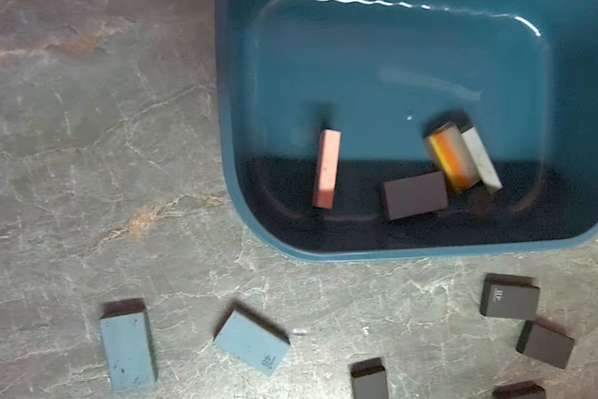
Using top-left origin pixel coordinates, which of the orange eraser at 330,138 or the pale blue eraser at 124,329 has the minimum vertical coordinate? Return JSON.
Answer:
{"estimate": "the orange eraser"}
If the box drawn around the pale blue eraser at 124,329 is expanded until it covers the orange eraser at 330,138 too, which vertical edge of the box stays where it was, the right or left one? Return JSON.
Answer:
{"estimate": "left"}
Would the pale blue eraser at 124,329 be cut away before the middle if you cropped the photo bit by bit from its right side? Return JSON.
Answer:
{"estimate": "no"}
